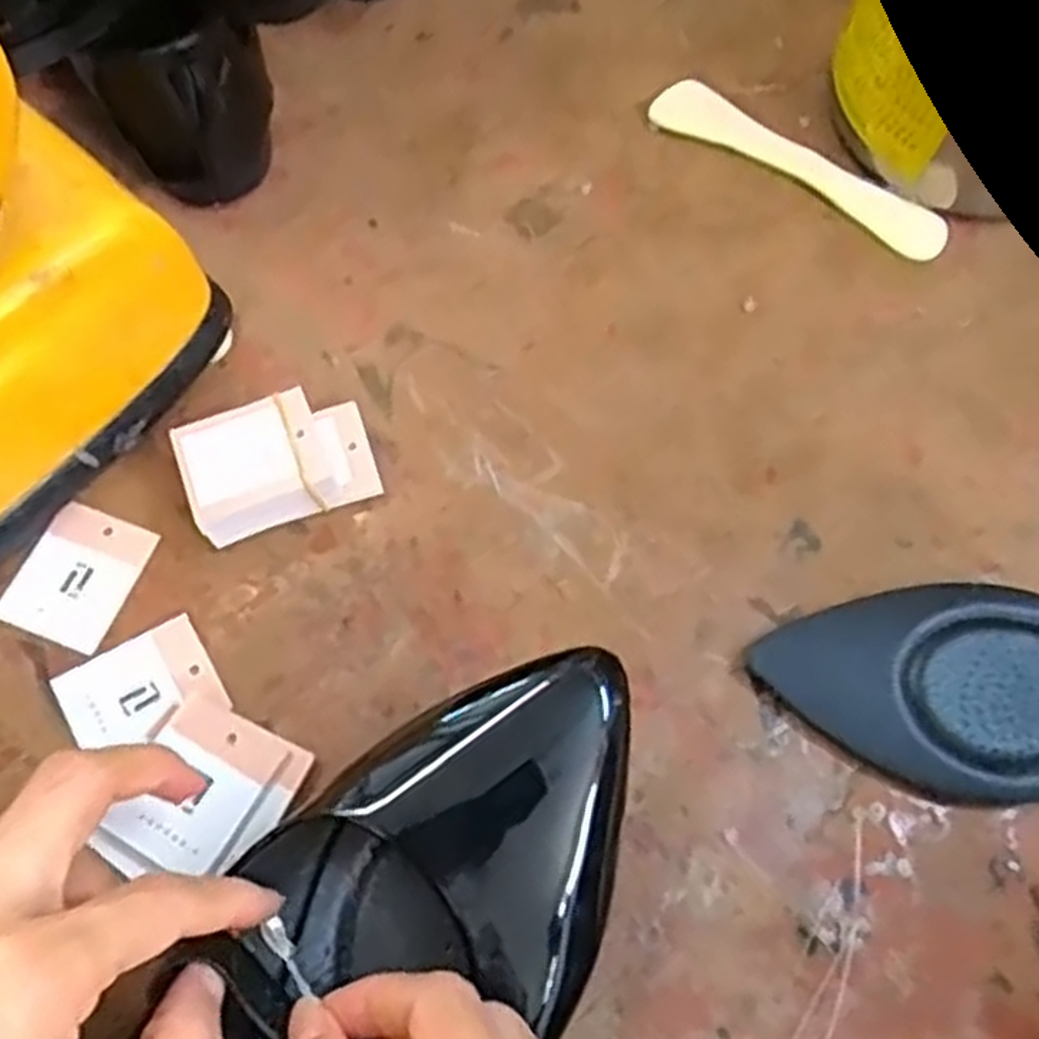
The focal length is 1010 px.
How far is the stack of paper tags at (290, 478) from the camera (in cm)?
36.9
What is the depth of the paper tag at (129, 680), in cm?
34.6
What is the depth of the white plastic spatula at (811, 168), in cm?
45.8
